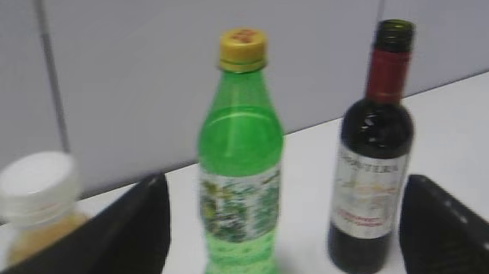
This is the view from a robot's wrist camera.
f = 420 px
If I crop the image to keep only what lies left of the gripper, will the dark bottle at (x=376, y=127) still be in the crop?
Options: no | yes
no
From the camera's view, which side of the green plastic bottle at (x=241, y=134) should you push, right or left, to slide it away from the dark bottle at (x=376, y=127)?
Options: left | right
right
